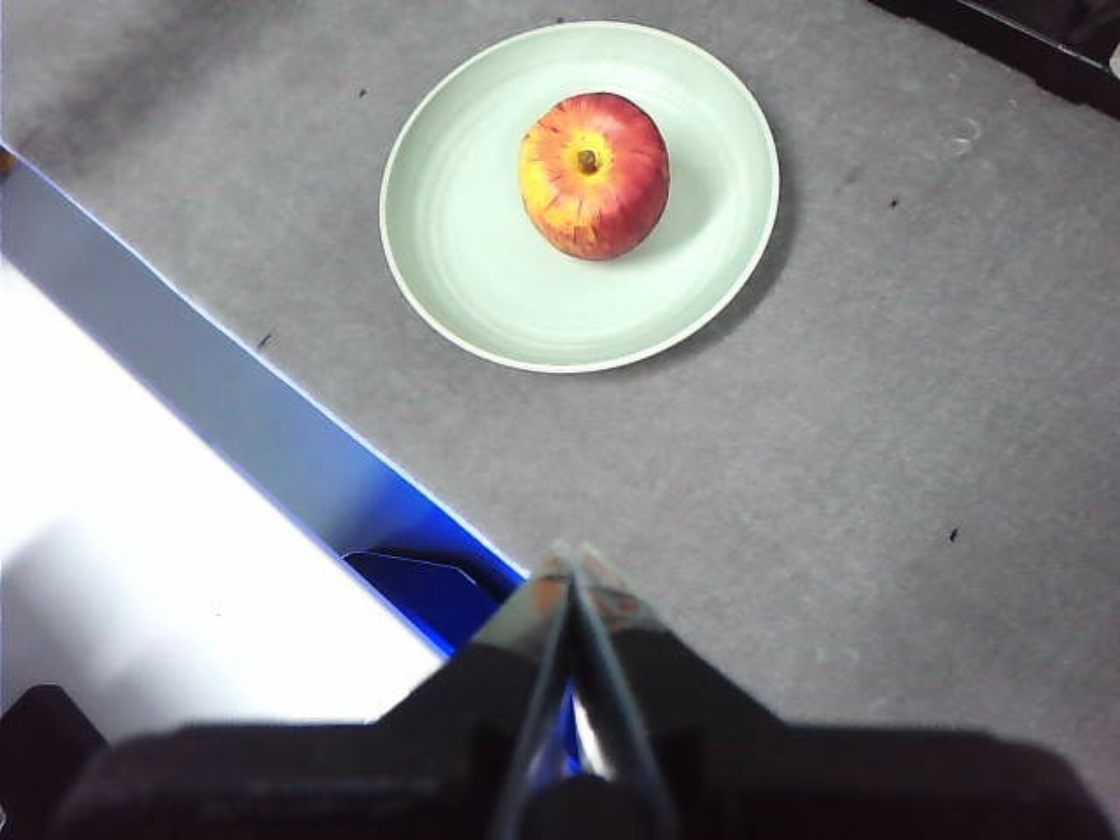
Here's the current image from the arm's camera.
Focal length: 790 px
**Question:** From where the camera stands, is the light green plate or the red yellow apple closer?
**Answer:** the red yellow apple

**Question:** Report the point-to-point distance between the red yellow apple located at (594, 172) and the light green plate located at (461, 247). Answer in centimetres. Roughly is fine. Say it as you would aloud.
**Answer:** ten centimetres

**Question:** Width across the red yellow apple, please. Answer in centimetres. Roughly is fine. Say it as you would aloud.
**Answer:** seven centimetres

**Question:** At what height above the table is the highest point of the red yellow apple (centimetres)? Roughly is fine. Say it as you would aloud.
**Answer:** seven centimetres

